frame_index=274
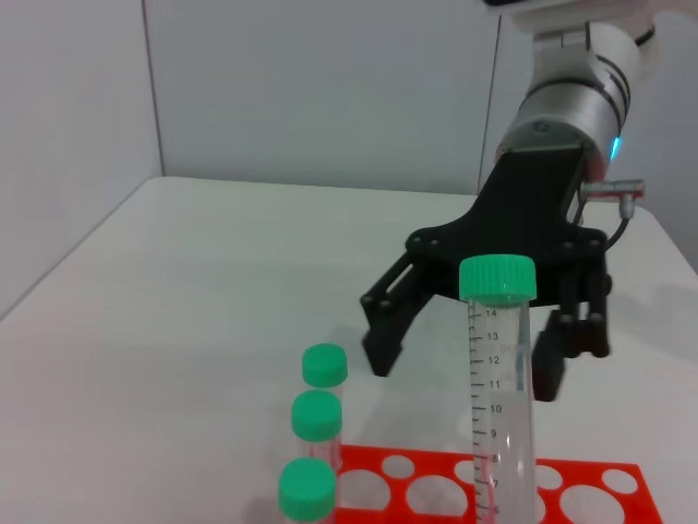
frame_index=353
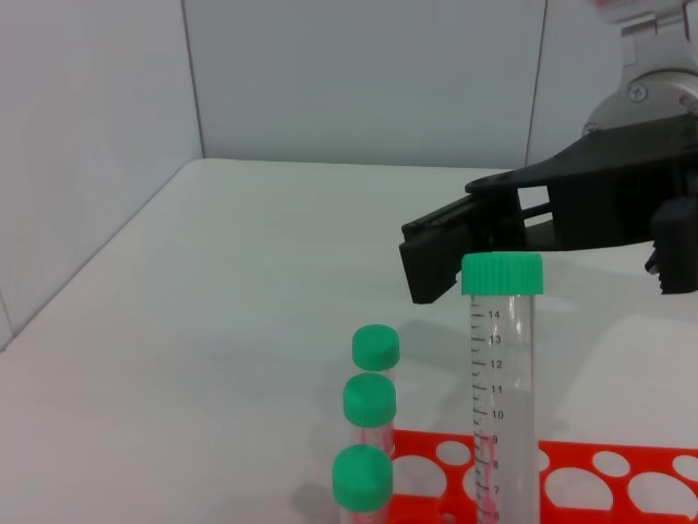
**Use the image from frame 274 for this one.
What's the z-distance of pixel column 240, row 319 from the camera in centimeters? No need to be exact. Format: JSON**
{"result_cm": 53}

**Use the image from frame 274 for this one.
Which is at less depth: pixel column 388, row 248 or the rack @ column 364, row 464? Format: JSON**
{"result": "rack @ column 364, row 464"}

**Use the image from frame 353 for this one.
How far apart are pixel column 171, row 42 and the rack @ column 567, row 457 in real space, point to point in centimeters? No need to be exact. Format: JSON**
{"result_cm": 56}

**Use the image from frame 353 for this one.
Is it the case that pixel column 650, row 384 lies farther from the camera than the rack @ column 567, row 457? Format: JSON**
{"result": true}

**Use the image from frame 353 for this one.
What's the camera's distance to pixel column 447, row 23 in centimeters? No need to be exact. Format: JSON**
{"result_cm": 68}

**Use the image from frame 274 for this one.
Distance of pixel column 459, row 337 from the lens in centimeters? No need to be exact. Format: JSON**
{"result_cm": 52}

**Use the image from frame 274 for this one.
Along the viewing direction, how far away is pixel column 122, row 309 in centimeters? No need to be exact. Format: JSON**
{"result_cm": 54}

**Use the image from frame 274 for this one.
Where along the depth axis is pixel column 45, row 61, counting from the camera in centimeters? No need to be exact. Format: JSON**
{"result_cm": 54}

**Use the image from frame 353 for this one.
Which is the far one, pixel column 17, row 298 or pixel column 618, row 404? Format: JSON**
{"result": "pixel column 17, row 298"}

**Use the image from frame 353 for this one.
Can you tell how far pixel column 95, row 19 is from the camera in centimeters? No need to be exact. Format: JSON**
{"result_cm": 54}

